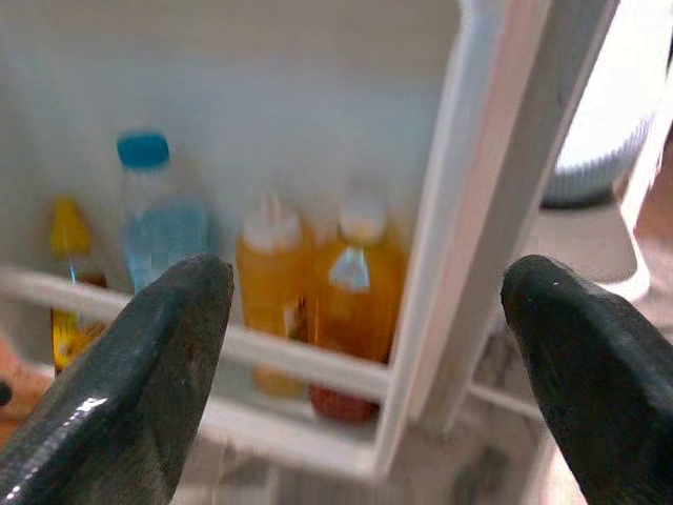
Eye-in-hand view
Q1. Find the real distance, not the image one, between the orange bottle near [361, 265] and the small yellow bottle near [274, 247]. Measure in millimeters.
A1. 60 millimeters.

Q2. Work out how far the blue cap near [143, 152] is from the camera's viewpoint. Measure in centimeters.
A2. 27.5 centimeters.

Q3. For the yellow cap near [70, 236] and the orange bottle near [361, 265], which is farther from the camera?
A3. The yellow cap.

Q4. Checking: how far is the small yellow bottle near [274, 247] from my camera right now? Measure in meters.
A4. 0.282 meters.

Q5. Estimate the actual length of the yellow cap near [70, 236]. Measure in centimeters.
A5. 4.8 centimeters.

